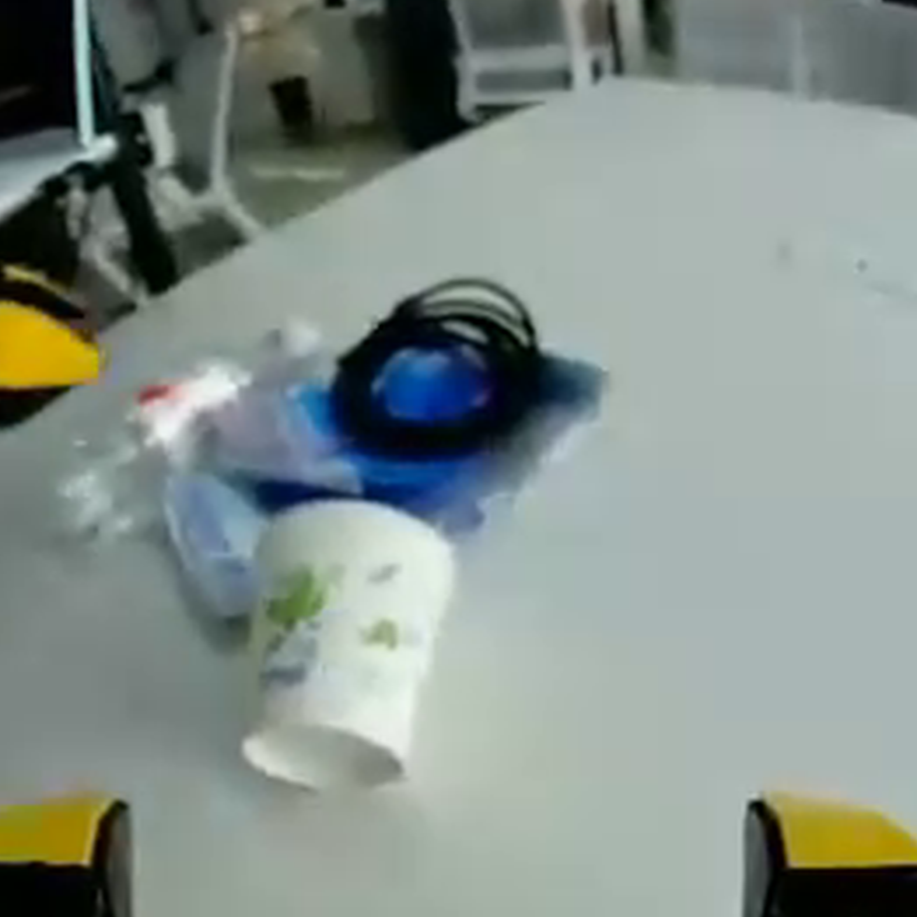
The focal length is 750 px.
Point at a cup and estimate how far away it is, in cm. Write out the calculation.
Pixel: (358, 575)
Edge pixels: (342, 787), (358, 503)
Apparent span = √((358 - 342)² + (787 - 503)²) = 284 px
True span ≈ 9.7 cm
Distance = focal length · true span / apparent span = 750 · 9.7 / 284 = 25.6 cm
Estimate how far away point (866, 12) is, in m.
0.781
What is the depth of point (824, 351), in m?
0.380
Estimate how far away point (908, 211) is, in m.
0.518
